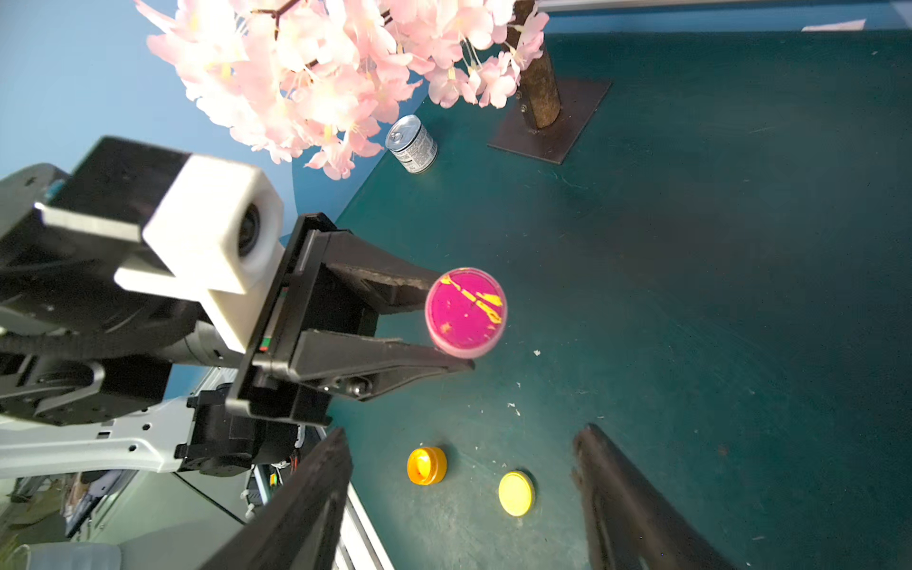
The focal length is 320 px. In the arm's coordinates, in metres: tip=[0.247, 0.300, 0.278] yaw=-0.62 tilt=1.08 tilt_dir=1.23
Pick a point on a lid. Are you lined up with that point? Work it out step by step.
Lid: pixel (466, 312)
Going straight down, the gripper lands at: (589, 470)
Error right in the picture ≈ -0.003 m
Error up in the picture ≈ 0.048 m
Picture right, in the arm's axes = (cos(yaw), sin(yaw)) = (cos(-0.62), sin(-0.62)) = (0.814, -0.581)
Picture up, in the arm's axes = (-sin(yaw), cos(yaw)) = (0.581, 0.814)
Move = error right · picture right + error up · picture up = -0.003 · (0.814, -0.581) + 0.048 · (0.581, 0.814) = (0.025, 0.041) m
New position = tip + move = (0.247, 0.300) + (0.025, 0.041) = (0.272, 0.341) m
Distance to move = √(0.025² + 0.041²) = 0.048 m
Lined up (within 0.02 m)? 0.048 ≥ 0.02, so no
